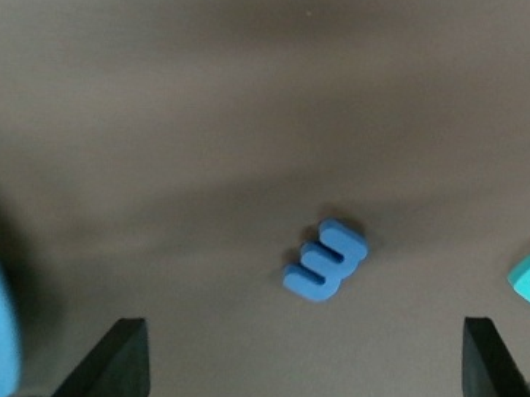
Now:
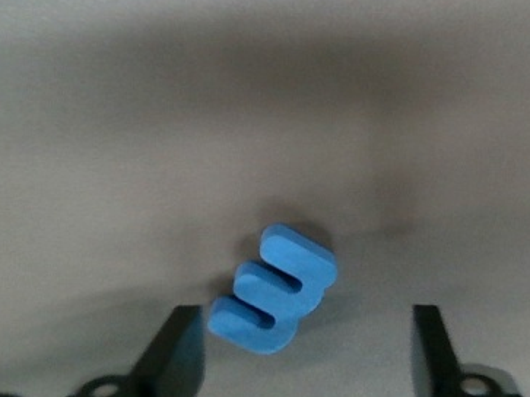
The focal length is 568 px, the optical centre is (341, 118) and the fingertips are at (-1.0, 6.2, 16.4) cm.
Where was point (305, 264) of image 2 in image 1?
[347, 246]
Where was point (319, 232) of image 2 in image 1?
[356, 225]
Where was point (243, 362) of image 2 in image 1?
[303, 306]
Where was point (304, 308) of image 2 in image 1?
[344, 273]
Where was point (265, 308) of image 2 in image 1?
[319, 272]
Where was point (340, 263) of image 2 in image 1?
[369, 244]
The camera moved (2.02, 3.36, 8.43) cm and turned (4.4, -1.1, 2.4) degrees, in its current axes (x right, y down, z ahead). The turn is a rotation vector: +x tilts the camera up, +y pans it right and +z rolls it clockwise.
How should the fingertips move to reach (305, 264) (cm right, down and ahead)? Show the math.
In image 1: (347, 246)
Lens distortion: small
Without the rotation = (347, 246) rotated by (-4.4, 1.1, -2.4) degrees = (365, 292)
Shift in x = 365 - 305 = 60 px
Pixels from centre = 365 - 341 = 24 px
Depth = (focal length * move right - pixels from centre * move ahead) / shift = (568 * 2.02 - 24 * 8.43) / 60 = (1147.36 - 202.32) / 60 = 945.04 / 60 = 15.8 cm
Right of the camera = (x - centre x) * depth / focal length = (305 - 341) * 15.8 / 568 = -1.0 cm
Down from the camera = (y - centre y) * depth / focal length = (264 - 118) * 15.8 / 568 = 4.1 cm
From the fingertips = (right, down, depth) - fingertips = (-1.0, 4.1, 15.8) - (-1.0, 6.2, 16.4) = (0.0, -2.1, -0.6) cm
Between the fingers? no
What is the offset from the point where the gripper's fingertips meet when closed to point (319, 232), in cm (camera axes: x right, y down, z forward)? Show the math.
In image 1: (356, 225)
Lens distortion: small
Without the rotation = (356, 225) rotated by (-4.4, 1.1, -2.4) degrees = (373, 270)
Shift in x = 373 - 319 = 54 px
Pixels from centre = 373 - 341 = 32 px
Depth = (focal length * move right - pixels from centre * move ahead) / shift = (568 * 2.02 - 32 * 8.43) / 54 = (1147.36 - 269.76) / 54 = 877.6 / 54 = 16.3 cm
Right of the camera = (x - centre x) * depth / focal length = (319 - 341) * 16.3 / 568 = -0.6 cm
Down from the camera = (y - centre y) * depth / focal length = (232 - 118) * 16.3 / 568 = 3.3 cm
From the fingertips = (right, down, depth) - fingertips = (-0.6, 3.3, 16.3) - (-1.0, 6.2, 16.4) = (0.4, -2.9, -0.1) cm
Between the fingers? no
